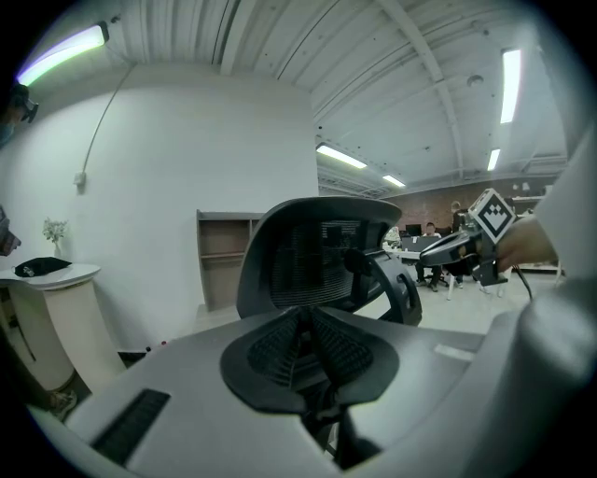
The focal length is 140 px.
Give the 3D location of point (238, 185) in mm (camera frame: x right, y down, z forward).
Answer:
(-452, -387, 934)

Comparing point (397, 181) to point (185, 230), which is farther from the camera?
point (397, 181)

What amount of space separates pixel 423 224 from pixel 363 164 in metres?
3.39

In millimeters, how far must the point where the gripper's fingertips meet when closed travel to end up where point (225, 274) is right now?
961

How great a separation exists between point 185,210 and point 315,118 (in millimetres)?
2203

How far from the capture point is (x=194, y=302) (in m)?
0.77

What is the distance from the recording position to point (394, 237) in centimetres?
333.4

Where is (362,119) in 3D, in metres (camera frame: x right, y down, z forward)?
(0.979, -1.917, 1.748)

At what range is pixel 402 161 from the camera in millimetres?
2947

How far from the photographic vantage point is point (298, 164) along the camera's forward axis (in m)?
1.19

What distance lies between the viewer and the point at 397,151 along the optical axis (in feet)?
8.37

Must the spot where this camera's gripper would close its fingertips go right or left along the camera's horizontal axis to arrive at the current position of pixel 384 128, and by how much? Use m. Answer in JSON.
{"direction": "right", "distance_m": 1.460}

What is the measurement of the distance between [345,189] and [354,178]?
94.0cm

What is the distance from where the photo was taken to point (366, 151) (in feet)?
8.95

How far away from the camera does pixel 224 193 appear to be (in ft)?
2.90

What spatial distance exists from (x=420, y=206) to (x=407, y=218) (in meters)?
0.64

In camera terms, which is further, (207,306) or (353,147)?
(353,147)

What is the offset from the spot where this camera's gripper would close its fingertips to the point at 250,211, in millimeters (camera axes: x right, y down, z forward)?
(-375, -253, 873)

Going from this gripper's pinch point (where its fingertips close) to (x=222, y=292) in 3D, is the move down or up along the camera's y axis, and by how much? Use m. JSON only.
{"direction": "down", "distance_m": 0.323}

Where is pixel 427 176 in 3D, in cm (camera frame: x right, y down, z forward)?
(419.4, -205.8, 352.1)

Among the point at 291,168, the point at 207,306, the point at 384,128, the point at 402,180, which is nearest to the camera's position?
the point at 207,306

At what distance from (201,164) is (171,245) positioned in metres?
0.57

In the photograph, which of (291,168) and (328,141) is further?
(328,141)

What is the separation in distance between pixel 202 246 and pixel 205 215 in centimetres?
20.6

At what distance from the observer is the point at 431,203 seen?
11.731ft

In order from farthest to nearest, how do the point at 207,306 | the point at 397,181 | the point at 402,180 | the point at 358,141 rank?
the point at 402,180
the point at 397,181
the point at 358,141
the point at 207,306

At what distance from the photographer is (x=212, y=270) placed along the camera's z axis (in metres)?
0.84
